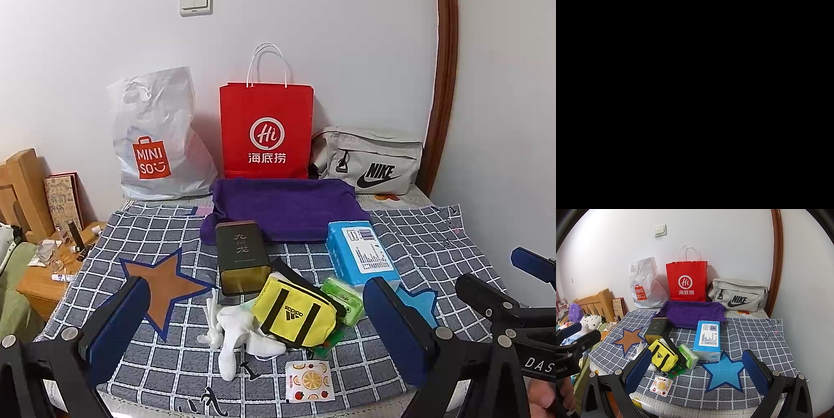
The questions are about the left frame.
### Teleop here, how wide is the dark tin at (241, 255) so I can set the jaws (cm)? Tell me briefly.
Around 7.9 centimetres across.

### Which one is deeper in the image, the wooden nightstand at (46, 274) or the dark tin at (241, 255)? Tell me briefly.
It's the wooden nightstand.

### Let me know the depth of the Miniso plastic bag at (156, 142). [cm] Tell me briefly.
Close to 52.3 centimetres.

